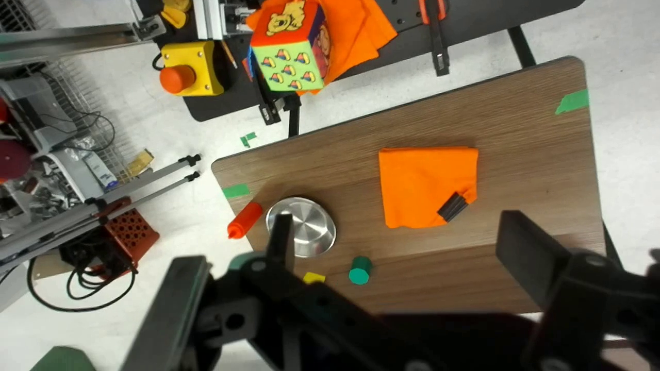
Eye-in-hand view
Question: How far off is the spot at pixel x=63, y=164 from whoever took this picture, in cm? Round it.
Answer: about 152 cm

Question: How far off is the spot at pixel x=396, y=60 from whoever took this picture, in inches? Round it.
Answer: about 21 in

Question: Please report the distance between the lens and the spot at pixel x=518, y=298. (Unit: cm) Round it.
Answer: about 71 cm

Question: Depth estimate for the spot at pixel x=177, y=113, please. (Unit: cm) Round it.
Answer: about 152 cm

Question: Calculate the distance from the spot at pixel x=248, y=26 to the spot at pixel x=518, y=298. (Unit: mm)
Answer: about 663 mm

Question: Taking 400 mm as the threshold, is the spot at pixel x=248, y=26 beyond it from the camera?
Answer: yes

